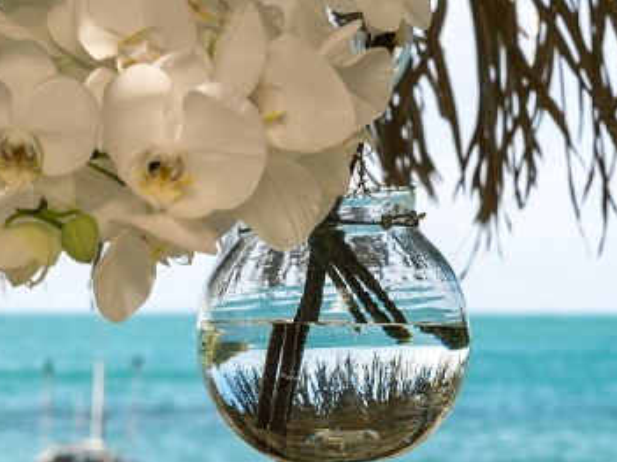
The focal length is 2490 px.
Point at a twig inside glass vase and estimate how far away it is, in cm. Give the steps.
Position in the image: (308, 313)
Endpoints: (261, 429), (375, 222)
Apparent size = √((375 - 261)² + (429 - 222)²) = 236 px
Real size ≈ 12.4 cm
Distance = focal length · real size / apparent size = 2490 · 12.4 / 236 = 130.8 cm
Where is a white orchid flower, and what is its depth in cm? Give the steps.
Position in the image: (183, 137)
Endpoints: (111, 81), (250, 194)
Apparent size = √((250 - 111)² + (194 - 81)²) = 179 px
Real size ≈ 8.9 cm
Distance = focal length · real size / apparent size = 2490 · 8.9 / 179 = 123.8 cm
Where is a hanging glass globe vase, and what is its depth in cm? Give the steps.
Position in the image: (334, 336)
Endpoints: (222, 417), (447, 262)
Apparent size = √((447 - 222)² + (417 - 262)²) = 273 px
Real size ≈ 14.3 cm
Distance = focal length · real size / apparent size = 2490 · 14.3 / 273 = 130.4 cm
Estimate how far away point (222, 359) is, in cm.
129.9
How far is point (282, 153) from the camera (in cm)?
124.7
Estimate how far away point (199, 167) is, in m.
1.238
